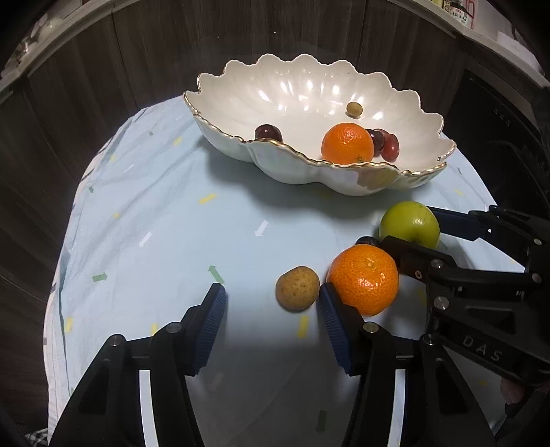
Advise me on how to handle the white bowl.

Keep it level and grip it gently.

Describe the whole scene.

A pale surface with small colored flecks holds a white scalloped bowl with several small round fruits inside. More fruit-like items, including a tan one, an orange one and a green one, sit outside the bowl. Black gripper parts reach in from the bottom and right.

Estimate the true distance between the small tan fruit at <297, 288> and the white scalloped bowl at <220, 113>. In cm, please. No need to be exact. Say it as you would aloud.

Nineteen centimetres.

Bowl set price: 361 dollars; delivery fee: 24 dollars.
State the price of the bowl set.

361 dollars

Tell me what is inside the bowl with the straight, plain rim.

The bowl's rim is scalloped; it holds small fruits.

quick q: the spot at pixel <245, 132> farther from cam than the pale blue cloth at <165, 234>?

Yes.

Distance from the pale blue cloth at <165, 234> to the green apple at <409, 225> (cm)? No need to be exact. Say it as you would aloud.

Eighteen centimetres.

